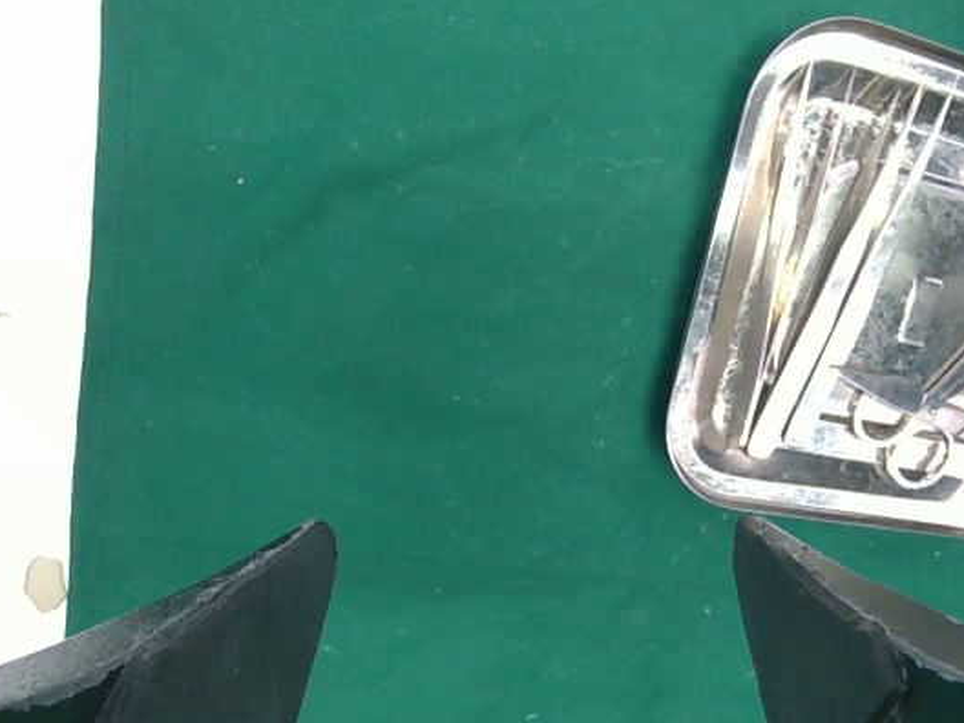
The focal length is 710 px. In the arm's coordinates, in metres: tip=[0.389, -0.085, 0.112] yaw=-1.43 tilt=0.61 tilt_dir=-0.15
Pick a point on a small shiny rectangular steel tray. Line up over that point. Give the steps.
Small shiny rectangular steel tray: pixel (910, 178)
Spot straight below the gripper: (490, 413)
Gap right in the picture ≈ 0.148 m
Gap up in the picture ≈ 0.079 m
Picture right, in the arm's axes = (cos(yaw), sin(yaw)) = (cos(-1.43), sin(-1.43)) = (0.140, -0.990)
Picture up, in the arm's axes = (-sin(yaw), cos(yaw)) = (0.990, 0.140)
Move = gap right × picture right + gap up × picture up = 0.148 × (0.140, -0.990) + 0.079 × (0.990, 0.140) = (0.099, -0.135) m
New position = tip + move = (0.389, -0.085) + (0.099, -0.135) = (0.488, -0.220) m
Distance to move = √(0.099² + (-0.135)²) = 0.167 m
Already lined up (within 0.02 m)? 0.167 ≥ 0.02, so no
